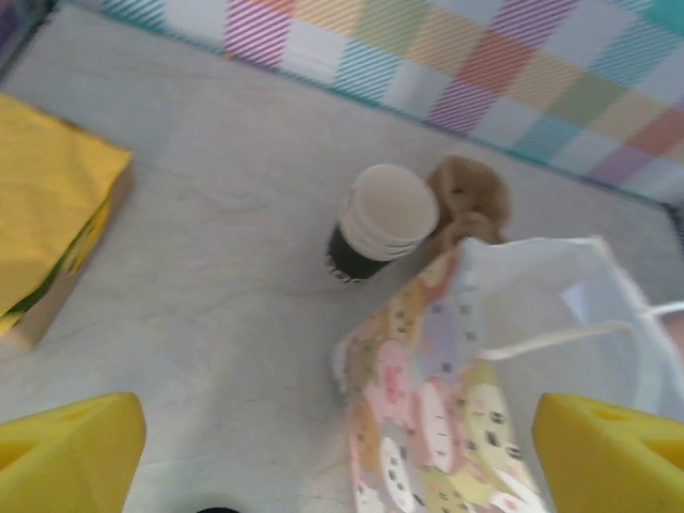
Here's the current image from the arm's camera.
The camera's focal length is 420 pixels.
Starting from the centre of the picture, which direction leads toward the yellow packet at (48, 214), right or left?
left
If the image is given a quarter turn clockwise, would the yellow packet at (48, 214) end up above or below the open white cup?
above
Looking through the wrist camera, on which side of the gripper would you find the open white cup: left or right?
right
